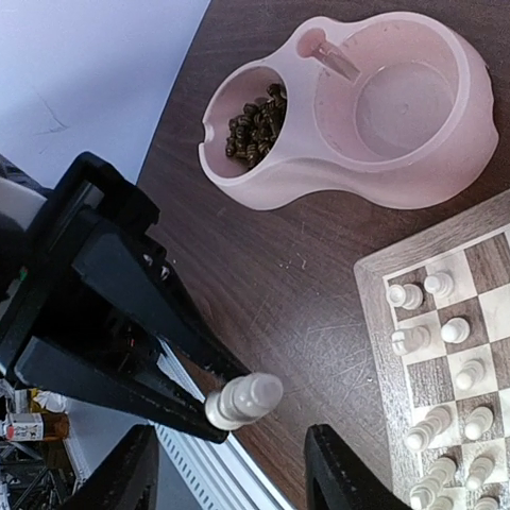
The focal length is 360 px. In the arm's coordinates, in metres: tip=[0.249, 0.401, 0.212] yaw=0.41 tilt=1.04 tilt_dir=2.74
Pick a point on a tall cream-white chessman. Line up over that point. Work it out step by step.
Tall cream-white chessman: at (249, 397)
Going straight down, the gripper lands at: (433, 377)
Gap right in the image ~ 0.009 m, ignoring height (the point only appears left of the landing spot because of the viewpoint)
Gap up in the image ~ 0.015 m, ignoring height (the point only appears below the landing spot because of the viewpoint)
Image right, in the arm's axes = (cos(yaw), sin(yaw)) = (cos(0.41), sin(0.41)) = (0.917, 0.399)
Image up, in the arm's axes = (-sin(yaw), cos(yaw)) = (-0.399, 0.917)
Move = gap right * image right + gap up * image up = 0.009 * (0.917, 0.399) + 0.015 * (-0.399, 0.917) = (0.002, 0.017) m
Goal = tip + move = (0.249, 0.401) + (0.002, 0.017) = (0.251, 0.418) m
Distance to move = sqrt(0.002**2 + 0.017**2) = 0.017 m
Already lined up (within 0.02 m)? 0.017 < 0.02, so yes
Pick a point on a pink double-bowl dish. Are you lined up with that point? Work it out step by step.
Pink double-bowl dish: at (388, 124)
Going straight down, the gripper lands at: (433, 377)
Gap right in the image ~ -0.011 m
Gap up in the image ~ 0.196 m
Image right, in the arm's axes = (cos(yaw), sin(yaw)) = (cos(0.41), sin(0.41)) = (0.917, 0.399)
Image up, in the arm's axes = (-sin(yaw), cos(yaw)) = (-0.399, 0.917)
Move = gap right * image right + gap up * image up = -0.011 * (0.917, 0.399) + 0.196 * (-0.399, 0.917) = (-0.088, 0.175) m
Goal = tip + move = (0.249, 0.401) + (-0.088, 0.175) = (0.161, 0.576) m
Distance to move = sqrt((-0.088)**2 + 0.175**2) = 0.196 m
Lined up (within 0.02 m)? 0.196 >= 0.02, so no
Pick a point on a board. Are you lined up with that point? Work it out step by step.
Board: at (497, 249)
Going straight down, the gripper lands at: (433, 377)
Gap right in the image ~ 0.052 m
Gap up in the image ~ 0.074 m
Image right, in the arm's axes = (cos(yaw), sin(yaw)) = (cos(0.41), sin(0.41)) = (0.917, 0.399)
Image up, in the arm's axes = (-sin(yaw), cos(yaw)) = (-0.399, 0.917)
Move = gap right * image right + gap up * image up = 0.052 * (0.917, 0.399) + 0.074 * (-0.399, 0.917) = (0.018, 0.089) m
Goal = tip + move = (0.249, 0.401) + (0.018, 0.089) = (0.267, 0.490) m
Distance to move = sqrt(0.018**2 + 0.089**2) = 0.091 m
Lined up (within 0.02 m)? 0.091 >= 0.02, so no
